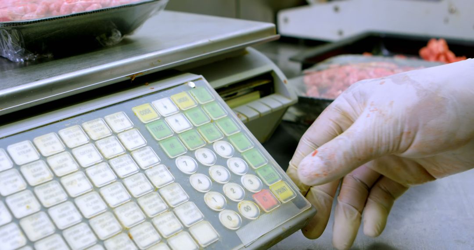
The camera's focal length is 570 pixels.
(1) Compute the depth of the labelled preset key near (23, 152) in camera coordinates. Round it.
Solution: 33 centimeters
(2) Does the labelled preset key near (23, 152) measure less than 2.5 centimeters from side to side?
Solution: yep
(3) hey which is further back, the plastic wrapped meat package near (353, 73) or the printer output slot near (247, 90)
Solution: the plastic wrapped meat package
